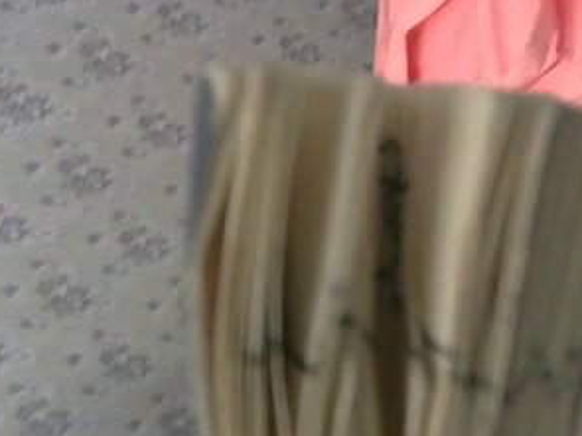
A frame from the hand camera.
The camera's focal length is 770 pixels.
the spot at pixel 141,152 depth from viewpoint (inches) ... 31
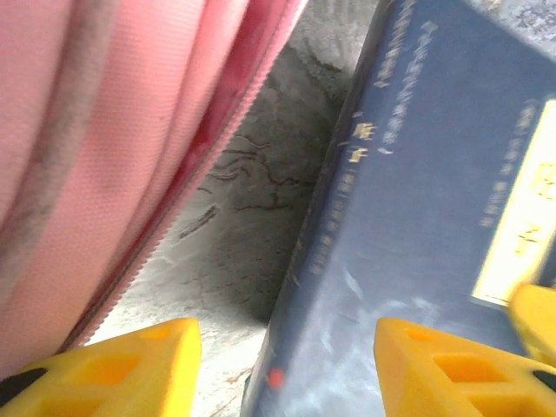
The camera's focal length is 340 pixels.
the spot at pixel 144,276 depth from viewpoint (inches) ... 6
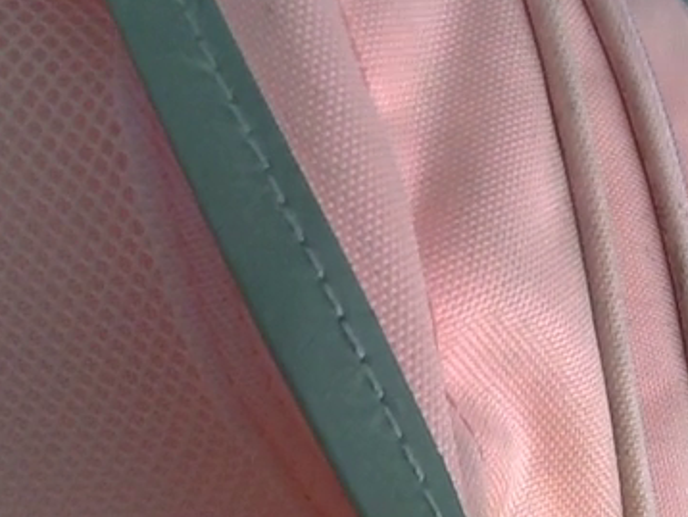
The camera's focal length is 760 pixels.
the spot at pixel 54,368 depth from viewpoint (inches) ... 4
